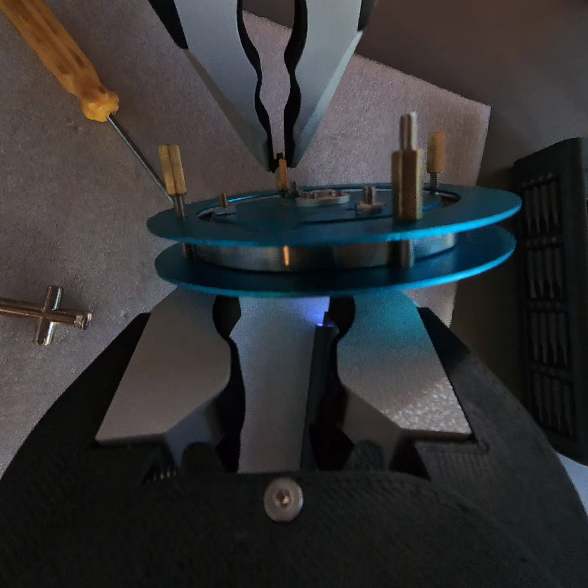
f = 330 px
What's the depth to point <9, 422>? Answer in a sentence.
Point <9, 422> lies at roughly 151 mm from the camera.
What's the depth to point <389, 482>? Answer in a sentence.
Point <389, 482> lies at roughly 55 mm from the camera.
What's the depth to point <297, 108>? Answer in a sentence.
Point <297, 108> lies at roughly 128 mm from the camera.
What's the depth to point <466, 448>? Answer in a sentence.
Point <466, 448> lies at roughly 64 mm from the camera.
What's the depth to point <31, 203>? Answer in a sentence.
Point <31, 203> lies at roughly 151 mm from the camera.
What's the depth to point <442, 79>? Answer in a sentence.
Point <442, 79> lies at roughly 198 mm from the camera.
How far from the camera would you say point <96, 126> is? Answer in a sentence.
Relative to the camera, point <96, 126> sits at a depth of 156 mm.
